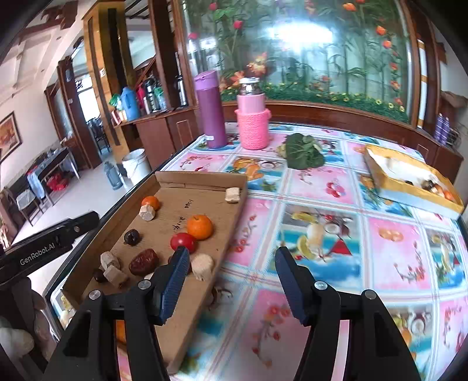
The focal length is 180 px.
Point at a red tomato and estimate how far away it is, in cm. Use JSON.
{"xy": [186, 240], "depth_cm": 21.8}
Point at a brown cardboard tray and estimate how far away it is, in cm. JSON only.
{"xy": [184, 195], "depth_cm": 33.5}
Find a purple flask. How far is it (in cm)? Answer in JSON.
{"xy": [207, 85], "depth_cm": 38.3}
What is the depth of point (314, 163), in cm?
36.5
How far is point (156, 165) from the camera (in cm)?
170.4
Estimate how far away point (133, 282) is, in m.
0.200
